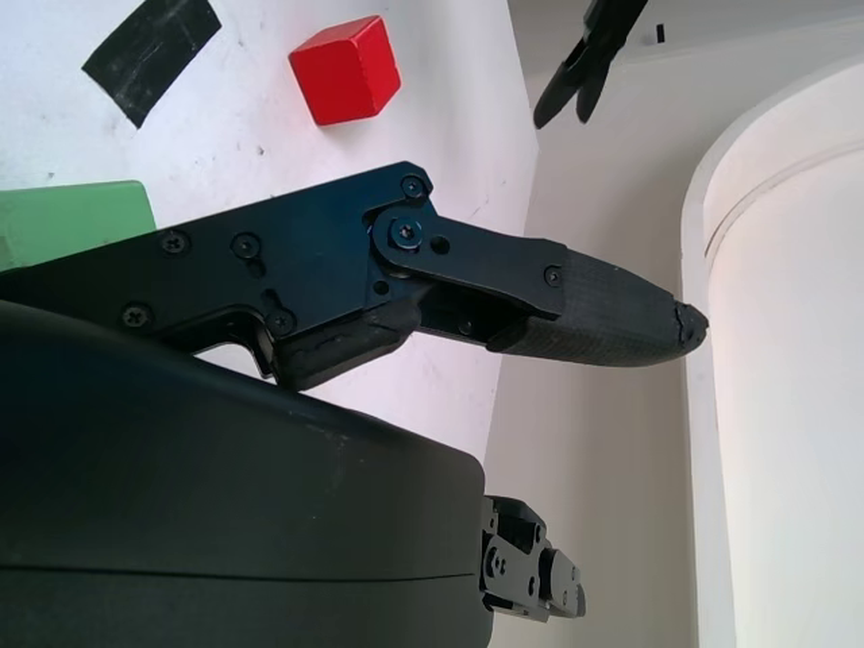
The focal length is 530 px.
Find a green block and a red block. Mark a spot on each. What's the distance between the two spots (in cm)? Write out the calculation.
Green block: pixel (49, 223), depth: about 15.2 cm
Red block: pixel (346, 73), depth: about 31.3 cm
Offset in the image plane: about 13.2 cm
Depth offset = 31.3 - 15.2 = 16.1 cm
Total distance = sqrt(offset in the image plane^2 + depth offset^2) = sqrt(13.2^2 + 16.1^2) = 20.8 cm
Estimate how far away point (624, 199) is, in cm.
89.8
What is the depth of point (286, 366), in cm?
8.0
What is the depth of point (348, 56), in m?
0.30
